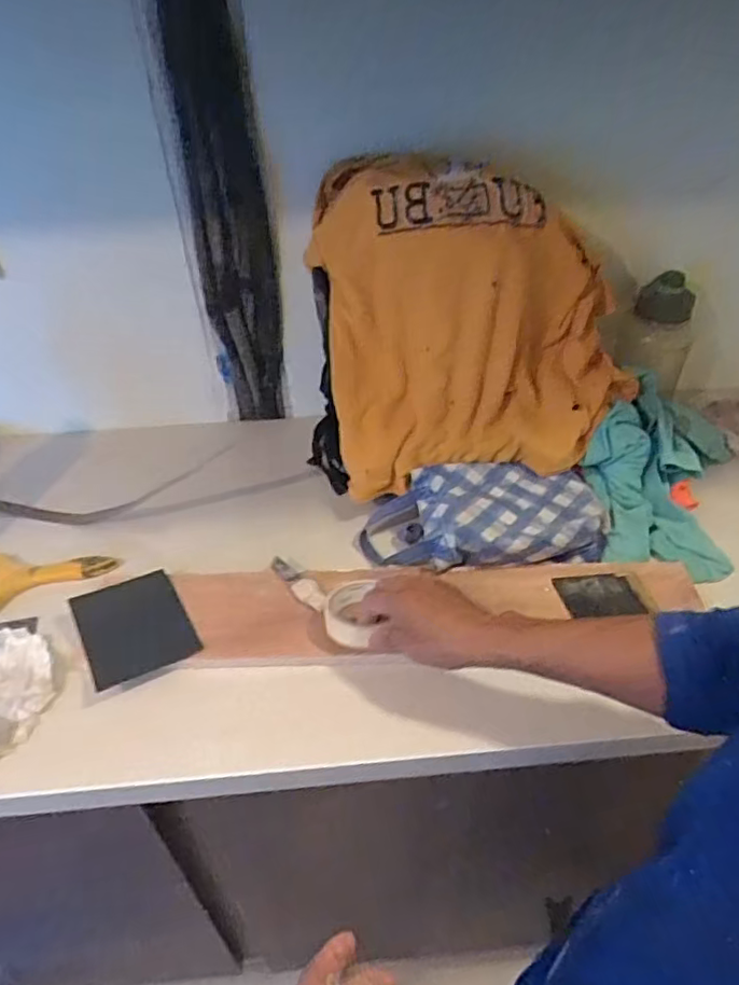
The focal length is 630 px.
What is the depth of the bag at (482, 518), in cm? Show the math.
Edge pixels: (357, 539), (608, 523)
Real size ≈ 32.0 cm
Size in pixels = √((608 - 357)² + (539 - 523)²) = 252 px
Depth = focal length · real size / size in pixels = 630 · 32.0 / 252 = 80.0 cm
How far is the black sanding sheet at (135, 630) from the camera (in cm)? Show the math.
Edge pixels: (82, 649), (188, 614)
Real size ≈ 12.5 cm
Size in pixels = √((188 - 82)² + (649 - 614)²) = 112 px
Depth = focal length · real size / size in pixels = 630 · 12.5 / 112 = 70.3 cm
